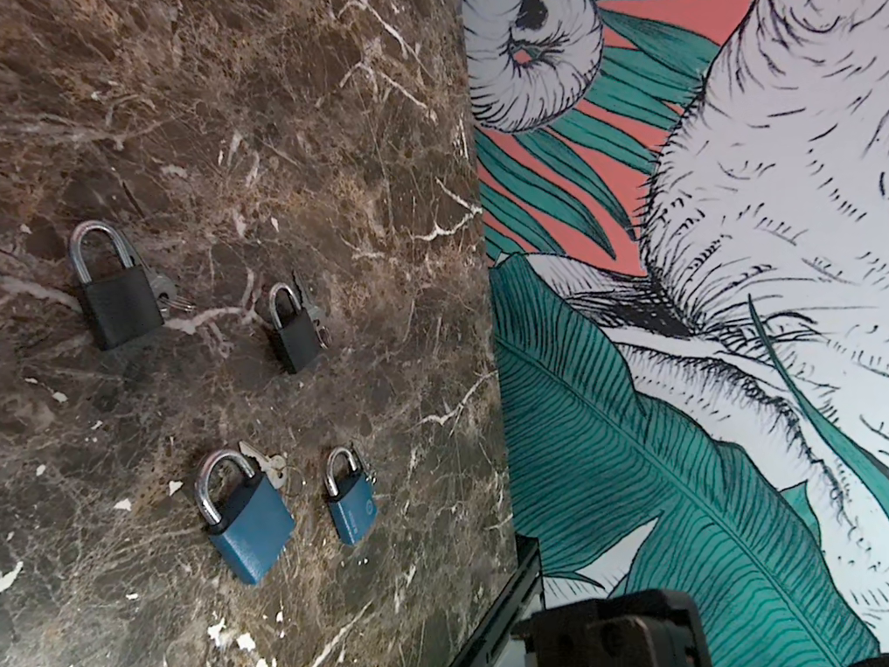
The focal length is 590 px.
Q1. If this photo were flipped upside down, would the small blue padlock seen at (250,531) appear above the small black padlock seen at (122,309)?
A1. Yes.

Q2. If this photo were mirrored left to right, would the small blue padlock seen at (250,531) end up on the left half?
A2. No.

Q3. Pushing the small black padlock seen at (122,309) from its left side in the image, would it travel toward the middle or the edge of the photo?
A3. The middle.

